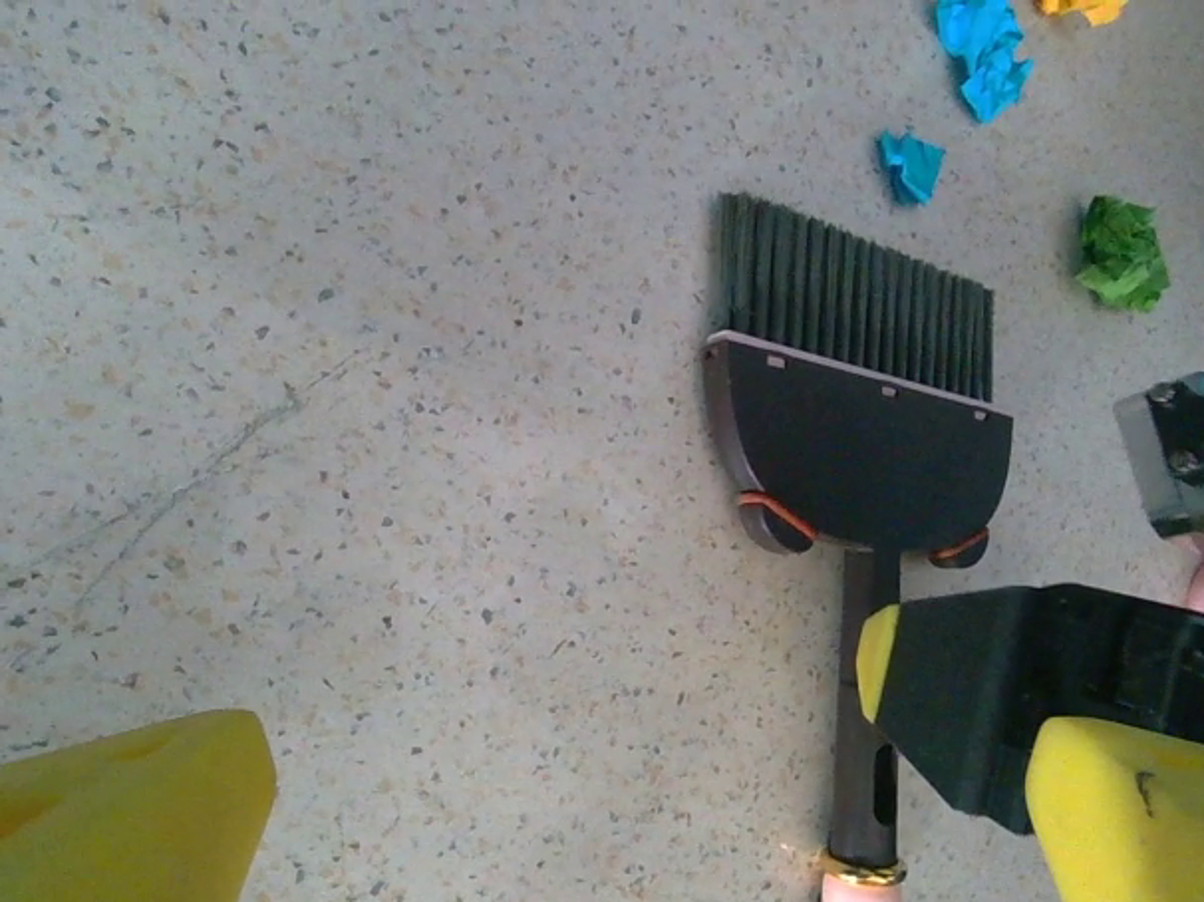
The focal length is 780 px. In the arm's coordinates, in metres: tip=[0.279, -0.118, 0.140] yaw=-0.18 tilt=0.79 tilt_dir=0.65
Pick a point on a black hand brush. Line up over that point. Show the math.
Black hand brush: at (865, 428)
Going straight down, the gripper lands at: (370, 640)
Gap right in the image ≈ 0.166 m
Gap up in the image ≈ 0.066 m
Image right, in the arm's axes = (cos(yaw), sin(yaw)) = (cos(-0.18), sin(-0.18)) = (0.984, -0.179)
Image up, in the arm's axes = (-sin(yaw), cos(yaw)) = (0.179, 0.984)
Move = gap right · image right + gap up · image up = 0.166 · (0.984, -0.179) + 0.066 · (0.179, 0.984) = (0.175, 0.035) m
Target = tip + move = (0.279, -0.118) + (0.175, 0.035) = (0.454, -0.083) m
Distance to move = √(0.175² + 0.035²) = 0.178 m
Lined up before moving (within 0.02 m)? 0.178 ≥ 0.02, so no
